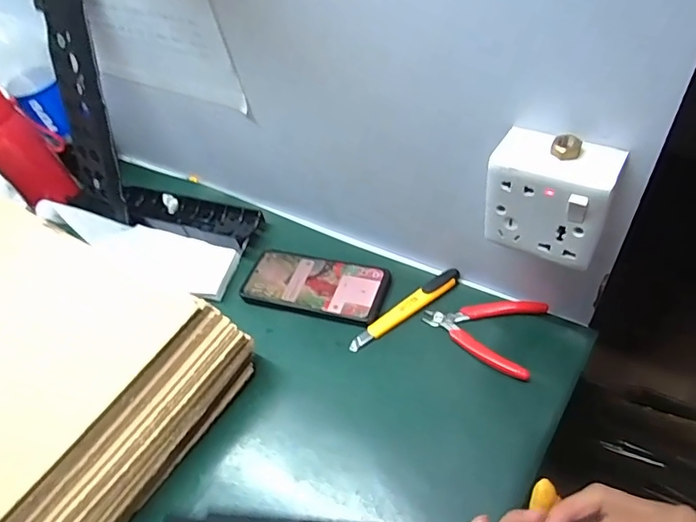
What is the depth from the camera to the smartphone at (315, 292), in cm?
55.5
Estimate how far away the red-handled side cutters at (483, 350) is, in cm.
49.3
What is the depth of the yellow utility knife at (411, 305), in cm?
51.9
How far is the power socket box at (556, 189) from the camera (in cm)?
36.6
